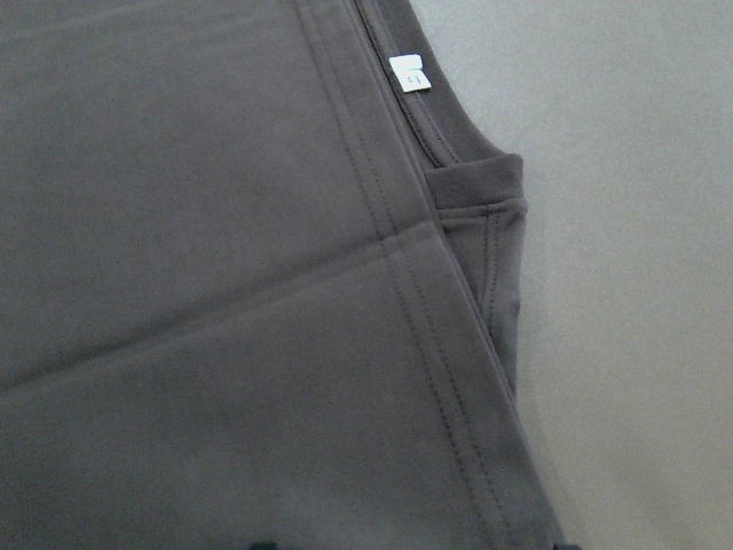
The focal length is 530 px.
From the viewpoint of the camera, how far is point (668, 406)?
0.559 feet

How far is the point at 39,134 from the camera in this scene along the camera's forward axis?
21.2cm

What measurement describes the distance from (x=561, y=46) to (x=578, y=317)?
0.125 m

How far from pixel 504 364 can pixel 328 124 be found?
0.115 m

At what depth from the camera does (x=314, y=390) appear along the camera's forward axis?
0.562 feet

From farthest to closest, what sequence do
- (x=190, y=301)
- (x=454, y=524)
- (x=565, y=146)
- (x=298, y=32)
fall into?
(x=298, y=32)
(x=565, y=146)
(x=190, y=301)
(x=454, y=524)

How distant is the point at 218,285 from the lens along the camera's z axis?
0.609 feet

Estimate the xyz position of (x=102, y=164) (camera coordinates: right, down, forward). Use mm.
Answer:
(-103, -42, 206)

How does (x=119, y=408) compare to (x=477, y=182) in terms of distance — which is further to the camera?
(x=477, y=182)

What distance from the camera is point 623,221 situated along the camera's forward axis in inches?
7.77

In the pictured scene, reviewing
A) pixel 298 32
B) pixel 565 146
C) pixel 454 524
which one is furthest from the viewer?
pixel 298 32

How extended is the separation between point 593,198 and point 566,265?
31 mm

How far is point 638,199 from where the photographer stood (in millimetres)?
201

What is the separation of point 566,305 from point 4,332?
193 mm

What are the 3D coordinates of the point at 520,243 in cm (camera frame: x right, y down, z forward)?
(5.5, -1.1, 19.1)

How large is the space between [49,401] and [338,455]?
0.095 m

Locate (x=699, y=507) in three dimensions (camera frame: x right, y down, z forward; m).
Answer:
(0.100, 0.070, 0.159)

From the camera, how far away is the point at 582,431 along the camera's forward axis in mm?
167

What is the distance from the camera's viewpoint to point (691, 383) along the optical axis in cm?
17.3

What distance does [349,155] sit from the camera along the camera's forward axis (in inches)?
8.13

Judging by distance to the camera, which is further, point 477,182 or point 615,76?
point 615,76

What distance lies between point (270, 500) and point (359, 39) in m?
0.185

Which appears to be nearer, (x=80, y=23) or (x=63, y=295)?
(x=63, y=295)
